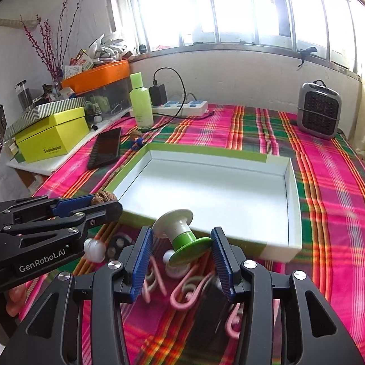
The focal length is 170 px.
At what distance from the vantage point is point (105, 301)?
5.0 cm

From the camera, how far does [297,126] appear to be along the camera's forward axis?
38.2 centimetres

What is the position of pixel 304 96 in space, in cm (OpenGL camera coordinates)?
(29.1, 20.7, -29.8)

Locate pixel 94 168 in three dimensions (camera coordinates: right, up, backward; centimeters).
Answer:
(-18.7, 3.1, -33.2)

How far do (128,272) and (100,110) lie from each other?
66.2cm

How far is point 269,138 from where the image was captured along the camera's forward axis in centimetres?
33.7

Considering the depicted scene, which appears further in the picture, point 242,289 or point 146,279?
point 146,279

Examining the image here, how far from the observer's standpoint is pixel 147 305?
13.6 centimetres

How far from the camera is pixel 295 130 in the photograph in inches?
14.25

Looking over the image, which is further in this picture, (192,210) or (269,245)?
(192,210)

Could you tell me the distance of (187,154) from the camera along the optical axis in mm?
285

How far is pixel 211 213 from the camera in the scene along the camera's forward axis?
0.213m

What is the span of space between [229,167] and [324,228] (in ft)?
0.571

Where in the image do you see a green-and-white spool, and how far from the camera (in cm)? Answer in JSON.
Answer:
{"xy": [181, 233], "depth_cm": 11.2}

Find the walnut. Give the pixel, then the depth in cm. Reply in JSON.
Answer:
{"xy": [104, 196], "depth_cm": 15.7}

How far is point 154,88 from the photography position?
476 millimetres

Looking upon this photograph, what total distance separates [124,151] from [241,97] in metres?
0.469

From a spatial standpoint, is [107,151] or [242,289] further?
[107,151]

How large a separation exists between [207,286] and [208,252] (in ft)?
0.147
